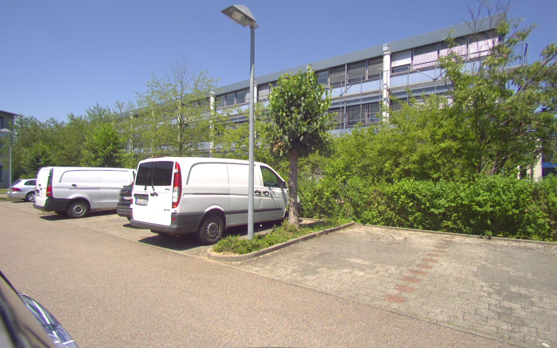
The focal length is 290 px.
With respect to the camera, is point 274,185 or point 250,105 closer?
point 250,105

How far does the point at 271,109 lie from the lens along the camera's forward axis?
270 inches

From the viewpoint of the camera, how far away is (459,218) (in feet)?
23.8

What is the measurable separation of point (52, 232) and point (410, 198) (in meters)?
9.97

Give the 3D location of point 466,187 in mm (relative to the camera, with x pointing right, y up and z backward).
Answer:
(4740, -356, -7137)

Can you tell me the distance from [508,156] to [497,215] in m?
3.00

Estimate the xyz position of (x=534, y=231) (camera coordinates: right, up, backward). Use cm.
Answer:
(590, -128, -656)

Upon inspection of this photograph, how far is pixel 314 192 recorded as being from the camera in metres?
10.0

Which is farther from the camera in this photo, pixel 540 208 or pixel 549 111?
pixel 549 111

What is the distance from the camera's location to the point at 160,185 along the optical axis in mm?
5928

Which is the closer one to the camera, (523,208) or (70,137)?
(523,208)

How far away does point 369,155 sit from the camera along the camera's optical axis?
1026 cm

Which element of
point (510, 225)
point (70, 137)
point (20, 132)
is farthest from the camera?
point (20, 132)

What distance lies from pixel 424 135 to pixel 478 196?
86.3 inches

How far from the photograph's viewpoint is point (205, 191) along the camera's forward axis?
20.0 ft

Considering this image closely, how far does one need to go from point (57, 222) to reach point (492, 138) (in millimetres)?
15075

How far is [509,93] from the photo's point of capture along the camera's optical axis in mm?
8595

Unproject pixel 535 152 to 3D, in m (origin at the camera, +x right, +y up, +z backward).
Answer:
(8.15, 0.62, -9.02)

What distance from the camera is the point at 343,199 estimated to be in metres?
9.63

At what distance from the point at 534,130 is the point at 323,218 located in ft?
23.0

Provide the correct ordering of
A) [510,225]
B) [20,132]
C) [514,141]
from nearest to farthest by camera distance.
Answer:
[510,225] → [514,141] → [20,132]

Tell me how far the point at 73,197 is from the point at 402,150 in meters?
11.3

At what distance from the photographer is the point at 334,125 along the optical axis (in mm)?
6820
